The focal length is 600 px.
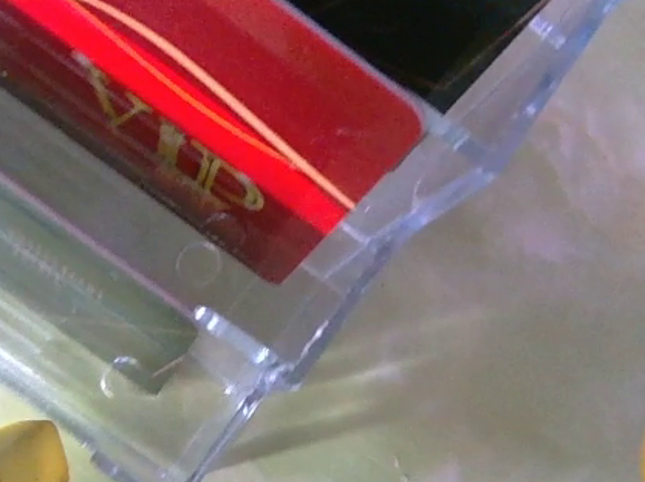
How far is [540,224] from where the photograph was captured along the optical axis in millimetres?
133

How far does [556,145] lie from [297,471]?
9.0 centimetres

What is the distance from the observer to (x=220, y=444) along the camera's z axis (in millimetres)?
117

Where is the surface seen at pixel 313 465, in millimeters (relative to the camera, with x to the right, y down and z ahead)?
(-2, 44, 120)

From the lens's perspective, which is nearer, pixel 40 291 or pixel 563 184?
pixel 40 291

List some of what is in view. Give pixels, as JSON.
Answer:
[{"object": "clear box", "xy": [353, 286]}, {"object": "red card", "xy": [122, 70]}]

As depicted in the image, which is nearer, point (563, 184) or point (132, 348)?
point (132, 348)

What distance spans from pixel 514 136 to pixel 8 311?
10.9 centimetres

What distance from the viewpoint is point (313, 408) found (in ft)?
0.40

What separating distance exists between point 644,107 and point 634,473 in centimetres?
8.4

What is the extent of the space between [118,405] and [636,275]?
11.4 cm

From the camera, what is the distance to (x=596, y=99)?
0.455ft

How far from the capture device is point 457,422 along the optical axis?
4.92 inches

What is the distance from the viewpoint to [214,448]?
0.383 feet

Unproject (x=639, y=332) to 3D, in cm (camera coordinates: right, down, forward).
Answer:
(7.1, 2.1, 13.4)

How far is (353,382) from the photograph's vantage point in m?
0.12

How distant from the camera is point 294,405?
0.12 m
